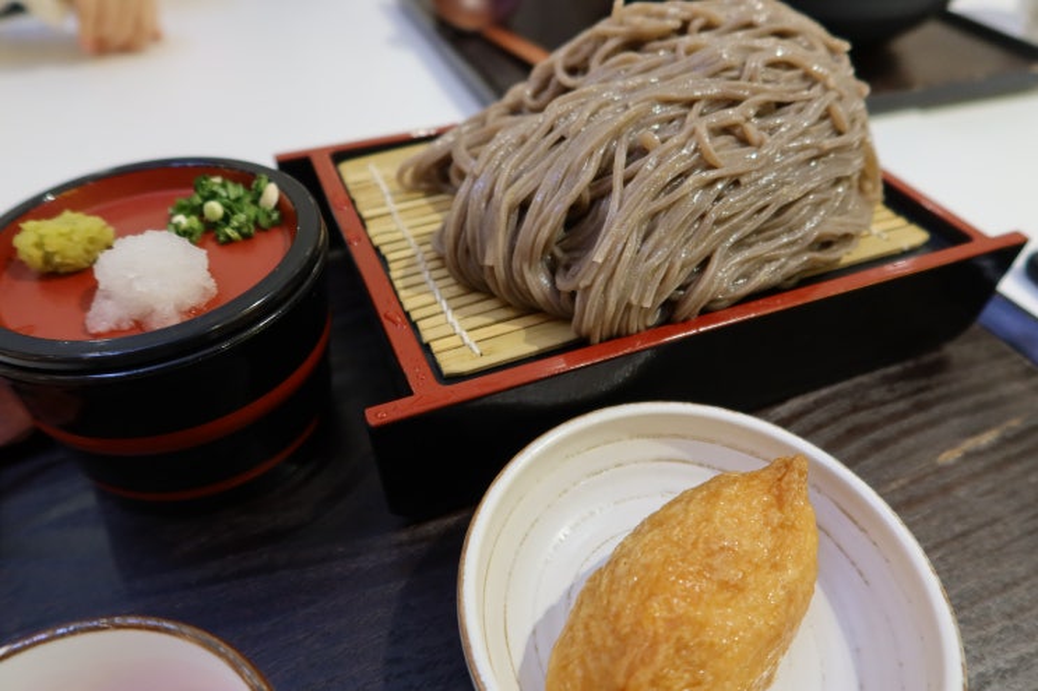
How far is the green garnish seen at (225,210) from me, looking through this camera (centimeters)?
Close to 24.0 centimeters.
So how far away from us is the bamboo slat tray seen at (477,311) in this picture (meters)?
Its depth is about 0.250 meters.
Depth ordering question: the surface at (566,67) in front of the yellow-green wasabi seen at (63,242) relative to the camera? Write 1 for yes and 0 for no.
0
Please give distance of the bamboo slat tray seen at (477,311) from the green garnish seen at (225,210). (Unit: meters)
It's about 0.075 meters.
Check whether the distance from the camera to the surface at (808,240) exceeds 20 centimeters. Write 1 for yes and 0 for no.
1
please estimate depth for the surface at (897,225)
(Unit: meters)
About 0.283 meters from the camera.
